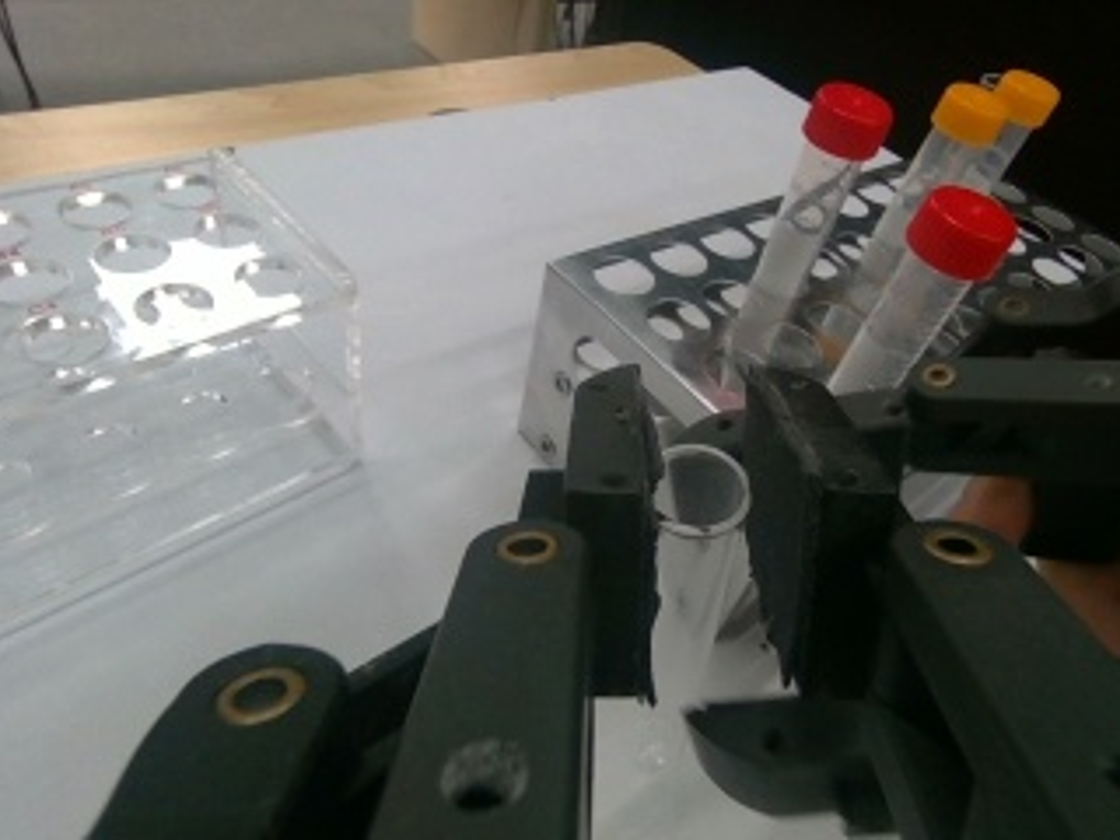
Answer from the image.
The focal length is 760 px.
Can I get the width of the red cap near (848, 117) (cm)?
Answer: 2.1 cm
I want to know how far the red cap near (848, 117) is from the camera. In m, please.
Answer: 0.192 m
